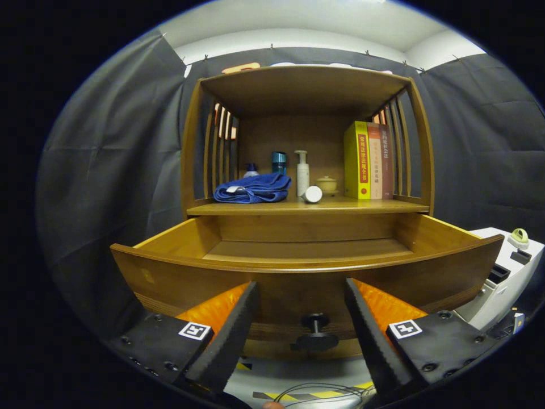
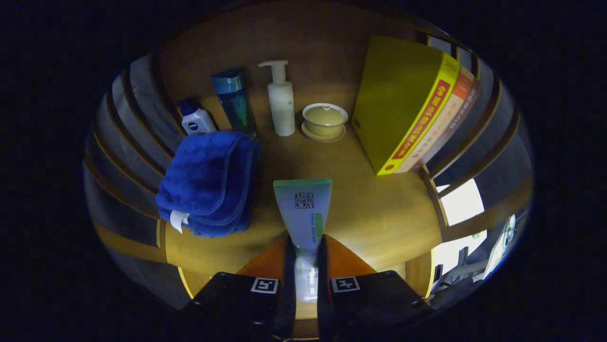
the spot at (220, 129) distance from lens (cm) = 33.2
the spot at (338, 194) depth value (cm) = 24.9
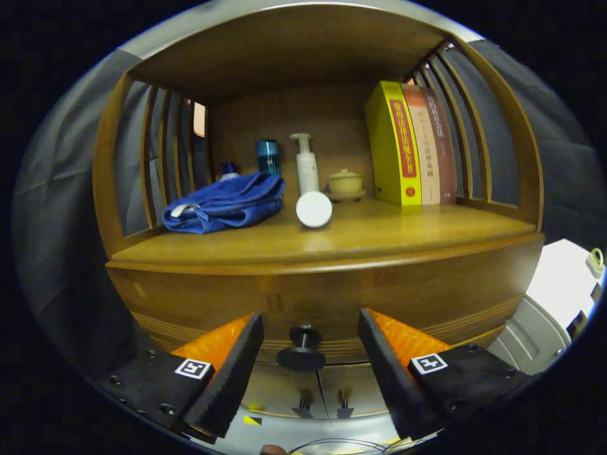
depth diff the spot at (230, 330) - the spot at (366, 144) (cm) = -45.5
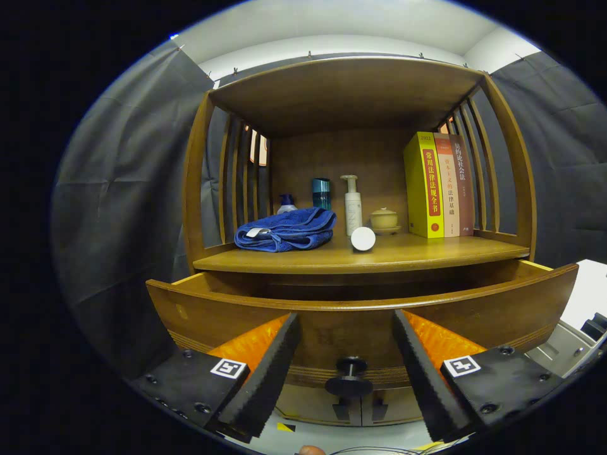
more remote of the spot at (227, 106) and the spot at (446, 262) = spot at (227, 106)
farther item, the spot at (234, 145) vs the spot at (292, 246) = spot at (234, 145)
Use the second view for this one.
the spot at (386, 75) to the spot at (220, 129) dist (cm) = 39.0
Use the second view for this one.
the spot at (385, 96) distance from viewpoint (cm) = 18.5
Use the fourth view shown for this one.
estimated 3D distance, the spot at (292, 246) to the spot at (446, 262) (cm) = 29.4
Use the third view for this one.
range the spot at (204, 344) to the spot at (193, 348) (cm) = 0.9
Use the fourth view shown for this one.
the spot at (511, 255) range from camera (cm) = 18.6
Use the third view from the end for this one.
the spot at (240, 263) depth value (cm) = 16.8
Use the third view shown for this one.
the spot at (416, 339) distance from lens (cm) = 8.8
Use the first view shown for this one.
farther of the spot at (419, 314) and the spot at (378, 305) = spot at (378, 305)
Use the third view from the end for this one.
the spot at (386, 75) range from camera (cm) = 15.7
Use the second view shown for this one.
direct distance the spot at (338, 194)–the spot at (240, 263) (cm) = 20.4
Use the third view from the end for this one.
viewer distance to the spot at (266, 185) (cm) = 25.4
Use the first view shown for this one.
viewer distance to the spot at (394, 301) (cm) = 8.5
